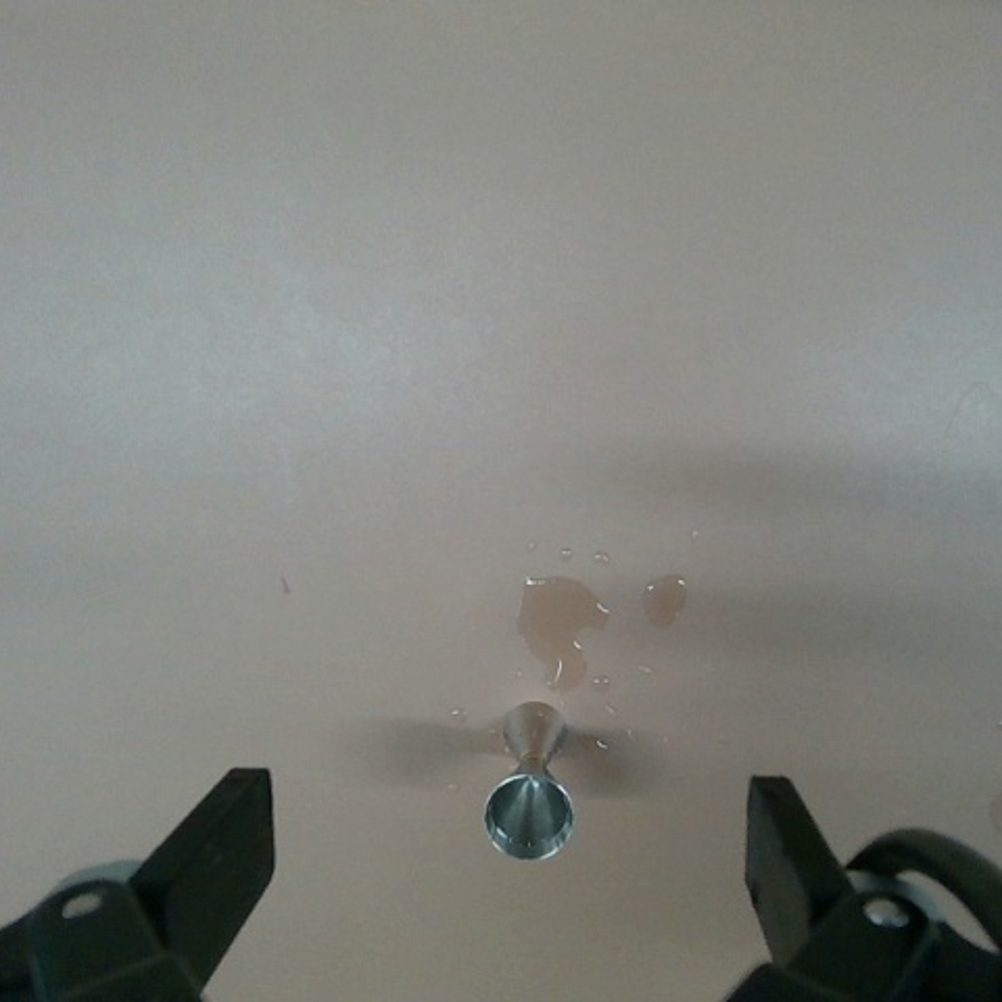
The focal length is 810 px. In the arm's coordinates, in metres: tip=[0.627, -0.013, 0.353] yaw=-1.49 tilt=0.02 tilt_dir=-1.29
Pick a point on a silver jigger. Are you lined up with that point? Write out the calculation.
Silver jigger: pixel (529, 808)
Spot straight below the gripper: (535, 559)
Gap right in the picture ~ -0.004 m
Gap up in the picture ~ -0.123 m
Picture right, in the arm's axes = (cos(yaw), sin(yaw)) = (cos(-1.49), sin(-1.49)) = (0.081, -0.997)
Picture up, in the arm's axes = (-sin(yaw), cos(yaw)) = (0.997, 0.081)
Move = gap right * picture right + gap up * picture up = -0.004 * (0.081, -0.997) + (-0.123) * (0.997, 0.081) = (-0.123, -0.006) m
Target = tip + move = (0.627, -0.013) + (-0.123, -0.006) = (0.504, -0.019) m
Distance to move = sqrt((-0.123)**2 + (-0.006)**2) = 0.123 m
Lined up (within 0.02 m)? 0.123 >= 0.02, so no
